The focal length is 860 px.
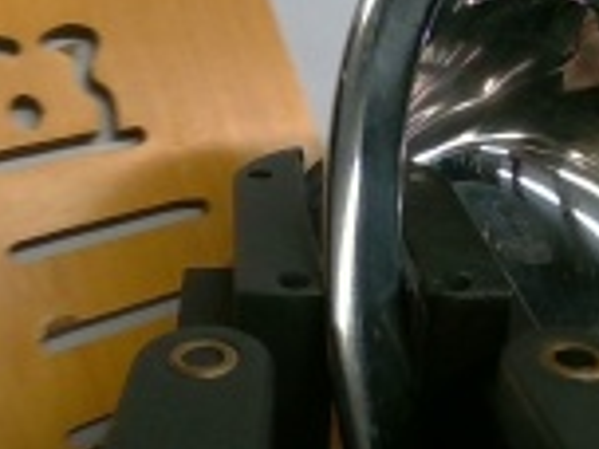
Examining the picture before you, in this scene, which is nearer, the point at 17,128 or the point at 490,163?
the point at 17,128

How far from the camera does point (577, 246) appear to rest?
171mm

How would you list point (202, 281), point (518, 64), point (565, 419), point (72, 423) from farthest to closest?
point (518, 64), point (72, 423), point (202, 281), point (565, 419)

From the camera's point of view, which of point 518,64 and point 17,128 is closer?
point 17,128

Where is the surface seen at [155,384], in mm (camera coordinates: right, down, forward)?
(-12, 13, 70)

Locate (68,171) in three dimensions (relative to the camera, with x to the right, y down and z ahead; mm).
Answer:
(-39, -9, 142)

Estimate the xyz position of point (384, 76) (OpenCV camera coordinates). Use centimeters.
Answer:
(0.9, -1.5, 8.9)

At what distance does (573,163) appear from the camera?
0.174 meters

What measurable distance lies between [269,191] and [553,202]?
0.088m

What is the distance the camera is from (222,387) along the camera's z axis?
0.229ft

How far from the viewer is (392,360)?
8.0 cm

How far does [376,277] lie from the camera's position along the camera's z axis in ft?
0.267

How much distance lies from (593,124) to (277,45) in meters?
0.066

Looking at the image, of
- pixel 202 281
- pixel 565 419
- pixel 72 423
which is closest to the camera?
pixel 565 419

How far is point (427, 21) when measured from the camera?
95 mm

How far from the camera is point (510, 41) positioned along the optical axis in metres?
0.163

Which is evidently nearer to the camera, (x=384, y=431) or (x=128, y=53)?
(x=384, y=431)

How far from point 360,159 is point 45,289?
71mm

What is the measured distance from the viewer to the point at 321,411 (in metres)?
0.082

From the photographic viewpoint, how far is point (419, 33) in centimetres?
9.3

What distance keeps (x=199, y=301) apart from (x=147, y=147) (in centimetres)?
6.4
